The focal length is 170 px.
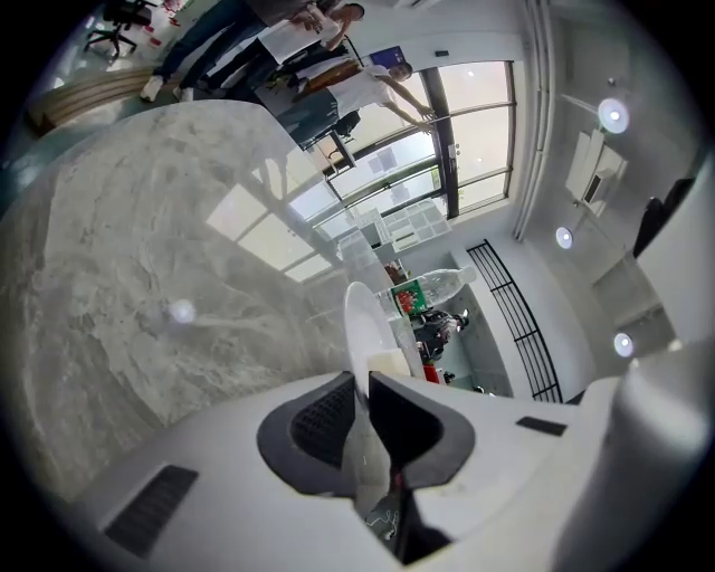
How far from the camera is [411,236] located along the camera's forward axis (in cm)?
317.2

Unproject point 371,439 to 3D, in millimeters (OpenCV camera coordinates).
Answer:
(16, 212, 186)

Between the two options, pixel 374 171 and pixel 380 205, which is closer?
pixel 374 171

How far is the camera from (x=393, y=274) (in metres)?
4.291

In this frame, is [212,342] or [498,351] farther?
[498,351]

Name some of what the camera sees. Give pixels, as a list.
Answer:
- food [388, 363]
- plate [361, 324]

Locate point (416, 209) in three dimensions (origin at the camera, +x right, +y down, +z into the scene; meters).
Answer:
(1.192, -1.639, 3.294)

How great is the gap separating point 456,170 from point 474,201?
1.322 meters

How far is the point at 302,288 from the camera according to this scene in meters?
0.192

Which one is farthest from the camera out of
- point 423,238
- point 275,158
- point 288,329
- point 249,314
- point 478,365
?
point 478,365

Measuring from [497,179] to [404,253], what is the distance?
3.566 metres

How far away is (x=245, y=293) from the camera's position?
0.119 metres

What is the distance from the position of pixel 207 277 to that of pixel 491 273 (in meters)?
5.751

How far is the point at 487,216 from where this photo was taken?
12.423ft

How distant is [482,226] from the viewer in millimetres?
4058

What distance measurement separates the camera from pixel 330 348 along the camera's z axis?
7.69 inches

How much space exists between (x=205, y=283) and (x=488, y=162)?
5263 mm

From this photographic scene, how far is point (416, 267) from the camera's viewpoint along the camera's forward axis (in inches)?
201.47
